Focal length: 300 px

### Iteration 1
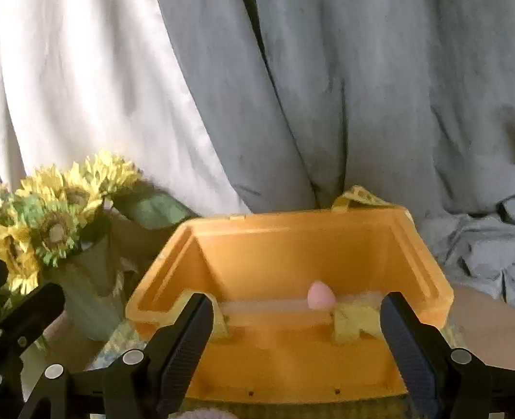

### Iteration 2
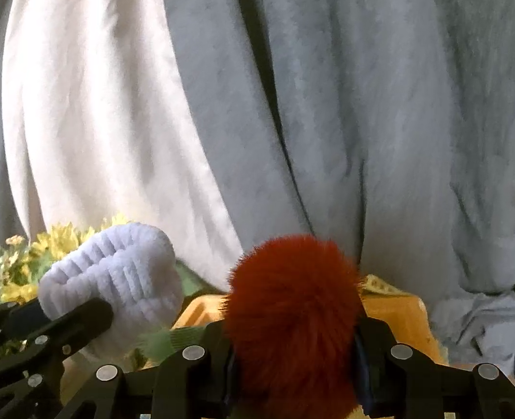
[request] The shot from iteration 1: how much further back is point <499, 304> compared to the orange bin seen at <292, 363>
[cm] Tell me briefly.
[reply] Around 7.4cm deeper.
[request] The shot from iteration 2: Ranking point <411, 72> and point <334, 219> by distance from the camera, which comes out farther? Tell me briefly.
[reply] Farther: point <334, 219>
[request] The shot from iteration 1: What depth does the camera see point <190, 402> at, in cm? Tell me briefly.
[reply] It's about 28.4cm away.
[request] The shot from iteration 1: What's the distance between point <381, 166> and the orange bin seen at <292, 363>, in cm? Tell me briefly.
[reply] The distance is about 25.2cm.
